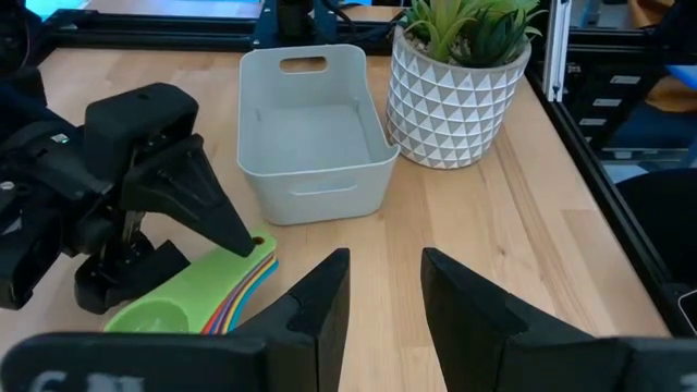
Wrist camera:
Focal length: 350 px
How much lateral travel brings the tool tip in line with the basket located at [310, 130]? Left by 2.4 in
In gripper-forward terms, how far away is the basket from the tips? 13.3 in
